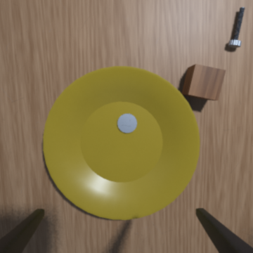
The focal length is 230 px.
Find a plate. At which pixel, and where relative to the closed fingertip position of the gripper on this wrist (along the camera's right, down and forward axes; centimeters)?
(114,156), offset (-0.9, -1.8, 11.8)

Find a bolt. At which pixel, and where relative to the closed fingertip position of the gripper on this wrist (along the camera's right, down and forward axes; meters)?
(237, 29), offset (0.115, -0.148, 0.096)

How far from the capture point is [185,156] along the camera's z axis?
0.792 feet

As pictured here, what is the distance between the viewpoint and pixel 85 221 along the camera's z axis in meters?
0.269

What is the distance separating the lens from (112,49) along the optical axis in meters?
0.243

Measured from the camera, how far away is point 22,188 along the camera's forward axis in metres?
0.265

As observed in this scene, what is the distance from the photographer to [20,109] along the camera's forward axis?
252 mm

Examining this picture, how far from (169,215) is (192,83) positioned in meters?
0.153

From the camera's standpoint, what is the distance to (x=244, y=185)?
0.262m

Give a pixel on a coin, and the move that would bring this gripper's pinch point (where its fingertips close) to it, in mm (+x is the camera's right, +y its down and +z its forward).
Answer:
(127,123), offset (5, -54, 111)

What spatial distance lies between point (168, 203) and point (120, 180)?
0.187 ft

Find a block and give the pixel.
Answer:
[203,82]

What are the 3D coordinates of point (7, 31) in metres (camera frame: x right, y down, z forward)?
(-0.126, -0.100, 0.241)

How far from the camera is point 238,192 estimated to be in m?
0.263

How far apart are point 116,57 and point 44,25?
82 mm

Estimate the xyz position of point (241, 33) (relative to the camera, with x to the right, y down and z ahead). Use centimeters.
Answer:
(11.9, -9.6, 24.0)

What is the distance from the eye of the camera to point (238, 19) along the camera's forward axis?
9.11 inches
